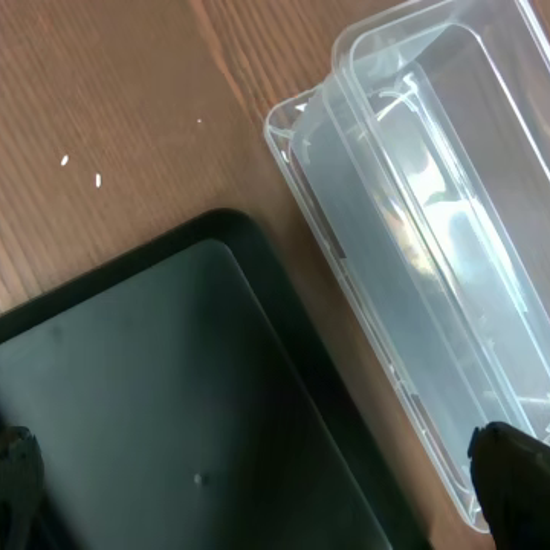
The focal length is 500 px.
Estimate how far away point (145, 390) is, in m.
0.288
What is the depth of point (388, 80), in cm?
35.3
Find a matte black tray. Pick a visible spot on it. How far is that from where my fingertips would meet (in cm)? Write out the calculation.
Where the fingertips would meet: at (247, 451), depth ~ 9.5 cm
Matte black tray: at (159, 367), depth ~ 29.2 cm
Ahead = object depth - fingertip depth = 29.2 - 9.5 = 19.7 cm
Right of the fingertips ~ -5.4 cm
Down from the fingertips ~ 2.0 cm
Distance = sqrt(ahead**2 + right**2 + down**2) = sqrt(19.7**2 + (-5.4)**2 + 2.0**2) = 20.5 cm
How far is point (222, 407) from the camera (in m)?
0.301
